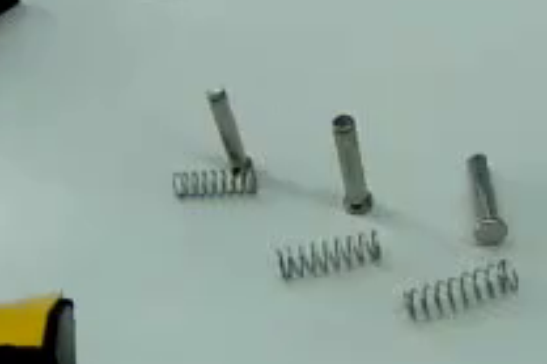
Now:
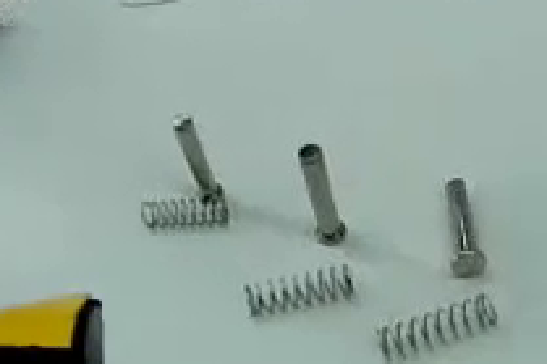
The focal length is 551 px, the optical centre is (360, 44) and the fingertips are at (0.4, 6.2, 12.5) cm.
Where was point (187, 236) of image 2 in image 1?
[215, 206]
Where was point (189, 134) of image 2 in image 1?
[223, 106]
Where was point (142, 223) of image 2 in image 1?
[172, 193]
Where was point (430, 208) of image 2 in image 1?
[454, 180]
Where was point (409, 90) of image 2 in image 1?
[431, 72]
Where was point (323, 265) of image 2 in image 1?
[351, 232]
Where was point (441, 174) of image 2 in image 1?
[462, 150]
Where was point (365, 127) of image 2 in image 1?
[389, 104]
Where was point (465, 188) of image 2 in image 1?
[486, 164]
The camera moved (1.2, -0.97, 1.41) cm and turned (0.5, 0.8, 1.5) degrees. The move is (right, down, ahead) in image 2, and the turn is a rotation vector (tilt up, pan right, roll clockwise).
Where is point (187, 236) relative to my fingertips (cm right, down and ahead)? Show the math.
Same point in image 1: (215, 206)
Lens distortion: too large to triangulate
Depth by eye ≈ 29.0 cm
Right of the camera ≈ -9.9 cm
Down from the camera ≈ 11.0 cm
From the fingertips = (right, down, depth) - fingertips = (-9.9, 11.0, 29.0) - (0.4, 6.2, 12.5) = (-10.3, 4.8, 16.5) cm
Would the fingertips close on that exact spot? no
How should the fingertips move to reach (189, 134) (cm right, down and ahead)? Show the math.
Same point in image 1: (223, 106)
Lens distortion: too large to triangulate
Depth by eye ≈ 29.2 cm
Right of the camera ≈ -9.5 cm
Down from the camera ≈ 5.0 cm
From the fingertips = (right, down, depth) - fingertips = (-9.5, 5.0, 29.2) - (0.4, 6.2, 12.5) = (-9.9, -1.2, 16.7) cm
Would the fingertips close on that exact spot? no
